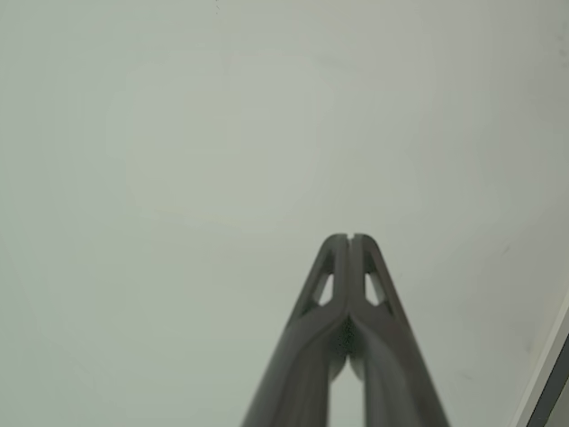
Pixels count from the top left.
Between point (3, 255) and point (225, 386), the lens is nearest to point (3, 255).
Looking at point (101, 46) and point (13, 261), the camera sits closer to point (101, 46).
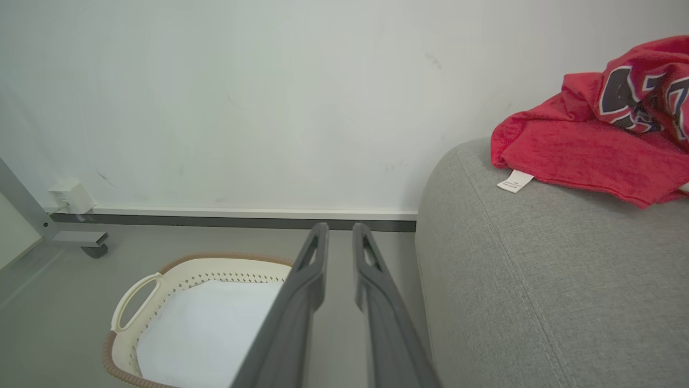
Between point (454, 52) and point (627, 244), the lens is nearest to point (627, 244).
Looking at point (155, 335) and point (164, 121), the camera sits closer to point (155, 335).
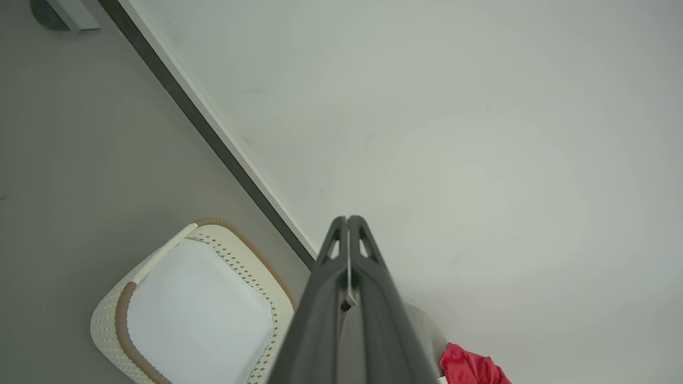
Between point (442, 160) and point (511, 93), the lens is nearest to point (511, 93).
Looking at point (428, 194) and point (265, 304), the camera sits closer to point (265, 304).
